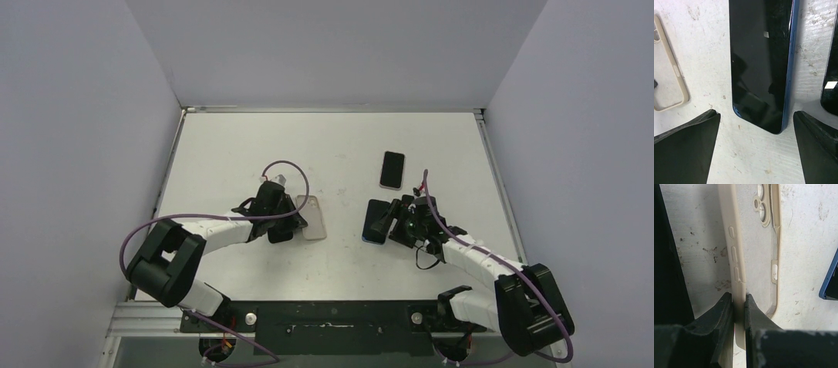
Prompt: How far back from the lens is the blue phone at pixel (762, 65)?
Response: I'd say 155 mm.

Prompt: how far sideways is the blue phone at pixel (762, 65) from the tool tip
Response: My estimate is 7 mm right.

